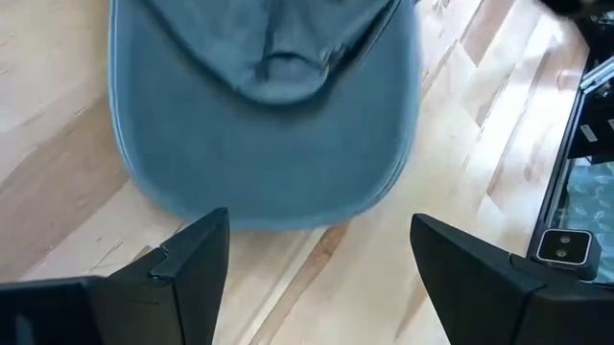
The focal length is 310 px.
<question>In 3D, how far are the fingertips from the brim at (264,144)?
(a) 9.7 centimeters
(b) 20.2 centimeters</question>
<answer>a</answer>
